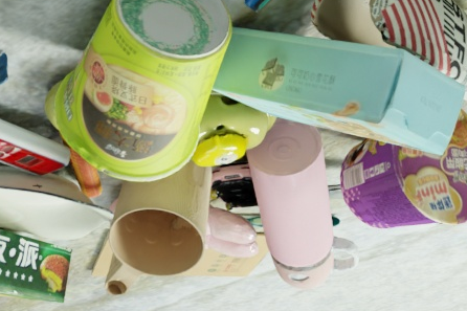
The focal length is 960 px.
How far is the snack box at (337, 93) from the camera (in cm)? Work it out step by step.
Edges: (225, 54), (459, 113)
Physical size across the view ≈ 16.8 cm
Apparent size = √((459 − 225)² + (113 − 54)²) = 241 px
Distance from the camera = focal length × physical size ÷ apparent size = 960 × 16.8 ÷ 241 = 66.9 cm
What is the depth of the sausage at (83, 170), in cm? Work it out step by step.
Edges: (71, 146), (95, 197)
Physical size across the view ≈ 5.2 cm
Apparent size = √((95 − 71)² + (197 − 146)²) = 56 px
Distance from the camera = focal length × physical size ÷ apparent size = 960 × 5.2 ÷ 56 = 89.1 cm
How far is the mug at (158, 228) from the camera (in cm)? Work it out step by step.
Edges: (208, 168), (109, 291)
Physical size across the view ≈ 14.3 cm
Apparent size = √((208 − 109)² + (291 − 168)²) = 158 px
Distance from the camera = focal length × physical size ÷ apparent size = 960 × 14.3 ÷ 158 = 86.9 cm
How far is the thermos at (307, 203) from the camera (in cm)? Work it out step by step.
Edges: (275, 122), (320, 283)
Physical size across the view ≈ 15.5 cm
Apparent size = √((320 − 275)² + (283 − 122)²) = 167 px
Distance from the camera = focal length × physical size ÷ apparent size = 960 × 15.5 ÷ 167 = 89.1 cm
